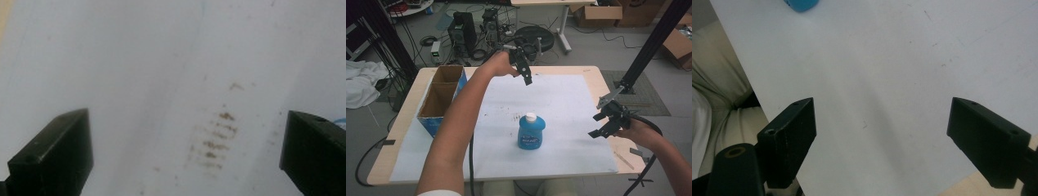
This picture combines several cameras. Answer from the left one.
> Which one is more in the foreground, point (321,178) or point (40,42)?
Point (321,178) is closer to the camera.
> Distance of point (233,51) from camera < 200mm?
No
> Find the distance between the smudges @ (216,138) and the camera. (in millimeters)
Maybe 291mm.
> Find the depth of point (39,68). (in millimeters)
Looks like 297mm.
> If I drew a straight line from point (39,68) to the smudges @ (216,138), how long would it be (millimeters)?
About 211mm.
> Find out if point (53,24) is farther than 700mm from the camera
No
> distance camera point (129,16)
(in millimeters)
I'd estimate 296mm.
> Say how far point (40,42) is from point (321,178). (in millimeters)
Close to 302mm.
